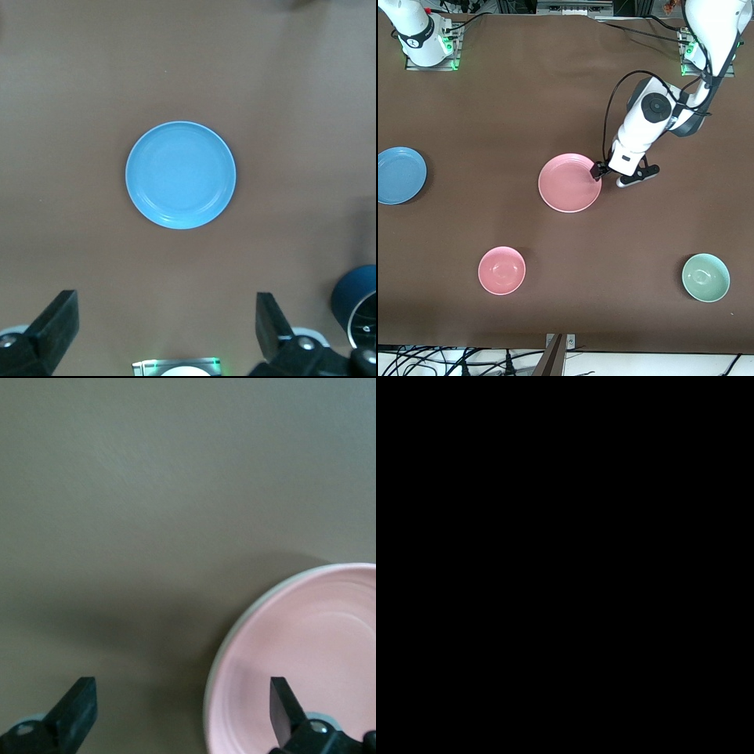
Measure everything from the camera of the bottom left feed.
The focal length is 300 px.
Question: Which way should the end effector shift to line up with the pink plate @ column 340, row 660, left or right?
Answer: right

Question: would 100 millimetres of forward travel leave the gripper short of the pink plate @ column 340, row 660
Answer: No.

